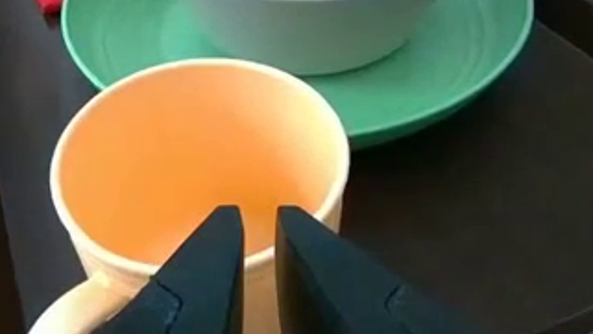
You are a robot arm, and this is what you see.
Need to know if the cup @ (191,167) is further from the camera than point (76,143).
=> yes
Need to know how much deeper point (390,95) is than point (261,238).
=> How much farther point (390,95) is than point (261,238) from the camera: 0.072 m.
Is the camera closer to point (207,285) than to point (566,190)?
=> yes
